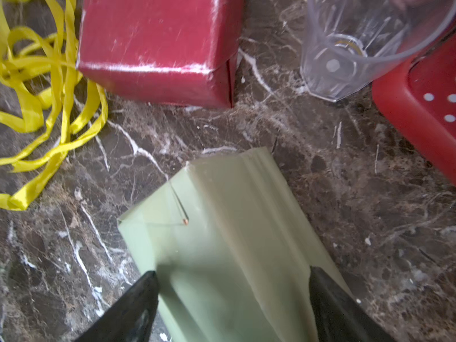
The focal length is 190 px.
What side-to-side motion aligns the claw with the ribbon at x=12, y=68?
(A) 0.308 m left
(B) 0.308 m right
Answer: (A)
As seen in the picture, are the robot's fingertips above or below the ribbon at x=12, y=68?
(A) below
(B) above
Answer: (A)
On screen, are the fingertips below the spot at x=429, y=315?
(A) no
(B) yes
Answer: (A)
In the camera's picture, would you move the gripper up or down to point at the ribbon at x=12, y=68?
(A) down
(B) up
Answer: (B)
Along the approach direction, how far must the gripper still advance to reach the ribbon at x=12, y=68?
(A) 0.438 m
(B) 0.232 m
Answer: (B)
